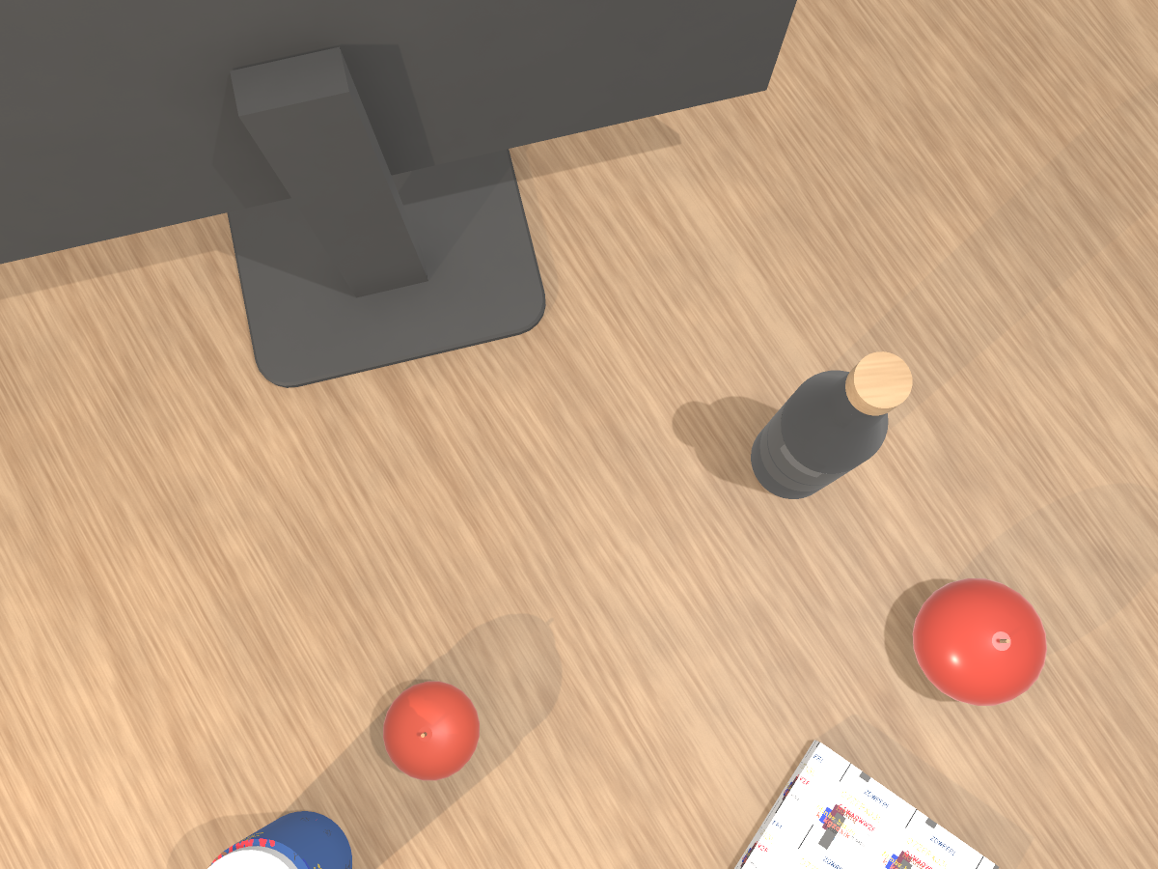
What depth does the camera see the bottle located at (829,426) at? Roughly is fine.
0.58 m.

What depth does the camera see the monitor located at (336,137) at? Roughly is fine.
0.54 m.

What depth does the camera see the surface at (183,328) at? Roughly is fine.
0.77 m.

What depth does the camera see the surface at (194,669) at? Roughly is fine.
0.72 m.

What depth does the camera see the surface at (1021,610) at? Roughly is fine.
0.66 m.

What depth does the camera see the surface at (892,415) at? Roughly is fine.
0.76 m.

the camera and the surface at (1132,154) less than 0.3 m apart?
No.

